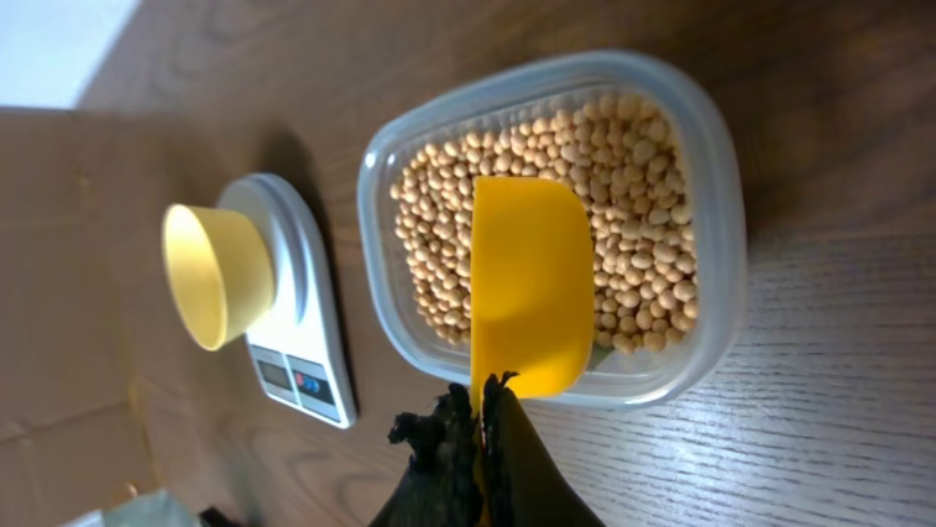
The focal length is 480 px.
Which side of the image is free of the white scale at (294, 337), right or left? right
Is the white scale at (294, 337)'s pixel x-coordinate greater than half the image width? no
